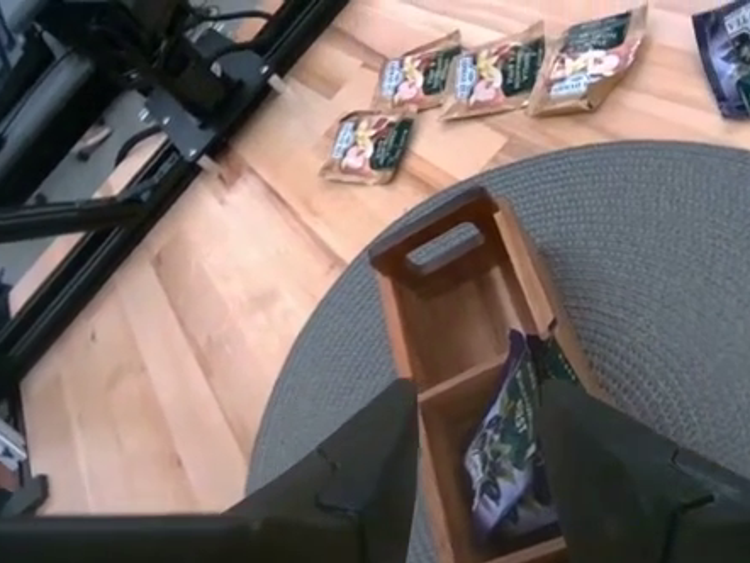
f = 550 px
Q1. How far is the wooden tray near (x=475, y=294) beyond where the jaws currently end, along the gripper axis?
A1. Around 19.6 cm forward.

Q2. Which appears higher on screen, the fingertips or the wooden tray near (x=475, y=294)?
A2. In the photo, the wooden tray near (x=475, y=294) appears higher than the fingertips.

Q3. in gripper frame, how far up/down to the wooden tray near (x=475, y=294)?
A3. It's 4.5 cm down.

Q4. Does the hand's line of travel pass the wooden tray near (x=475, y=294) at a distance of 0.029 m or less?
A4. no

